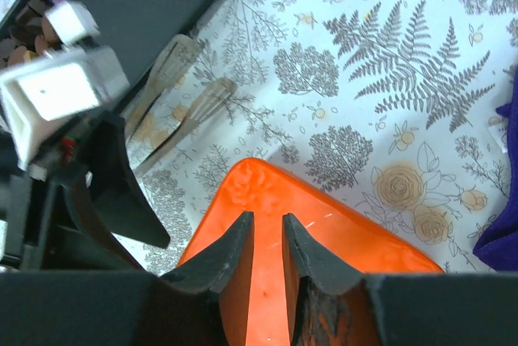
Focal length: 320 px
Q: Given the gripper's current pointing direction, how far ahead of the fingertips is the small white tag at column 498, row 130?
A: 11.1 centimeters
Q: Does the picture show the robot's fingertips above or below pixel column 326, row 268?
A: Above
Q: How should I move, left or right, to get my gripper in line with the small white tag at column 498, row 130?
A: Right
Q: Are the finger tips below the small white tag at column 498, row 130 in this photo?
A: Yes
